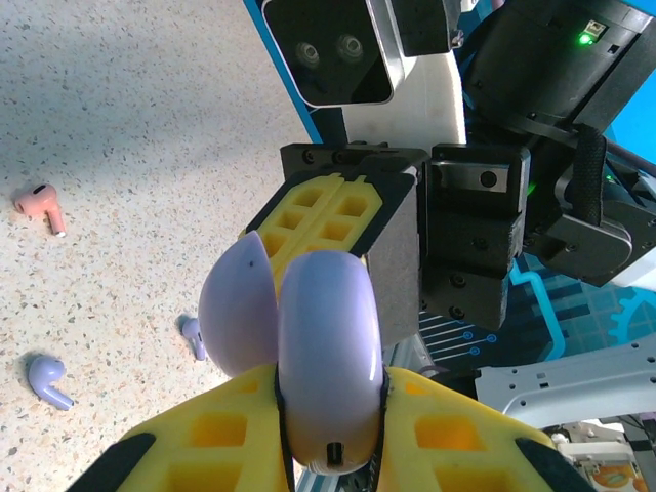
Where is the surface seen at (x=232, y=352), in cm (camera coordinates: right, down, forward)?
(-2.6, 2.9, 10.8)

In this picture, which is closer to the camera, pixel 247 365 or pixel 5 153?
pixel 247 365

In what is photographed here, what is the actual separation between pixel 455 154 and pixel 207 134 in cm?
32.9

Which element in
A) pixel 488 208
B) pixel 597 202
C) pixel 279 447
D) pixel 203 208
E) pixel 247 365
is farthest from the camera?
pixel 203 208

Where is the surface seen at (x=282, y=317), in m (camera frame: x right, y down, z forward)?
(-0.009, 0.014, 0.077)

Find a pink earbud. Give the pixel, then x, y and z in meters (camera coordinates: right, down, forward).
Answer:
[41,207], at (-0.170, -0.023, 0.235)

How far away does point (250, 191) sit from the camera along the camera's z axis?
1.470 feet

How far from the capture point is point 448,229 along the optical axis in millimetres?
151

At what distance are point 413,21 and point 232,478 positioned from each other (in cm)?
13.0

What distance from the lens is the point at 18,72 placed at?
26.0 centimetres

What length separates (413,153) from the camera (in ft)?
0.475

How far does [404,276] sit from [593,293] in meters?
0.694

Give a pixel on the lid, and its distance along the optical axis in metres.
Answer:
[239, 313], 0.105 metres

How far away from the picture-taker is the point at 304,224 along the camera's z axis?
0.129 meters

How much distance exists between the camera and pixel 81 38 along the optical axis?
0.314m

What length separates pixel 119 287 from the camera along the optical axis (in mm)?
271

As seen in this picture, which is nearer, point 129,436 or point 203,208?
point 129,436

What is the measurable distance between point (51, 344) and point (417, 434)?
0.233 metres

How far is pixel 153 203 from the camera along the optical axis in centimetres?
32.1
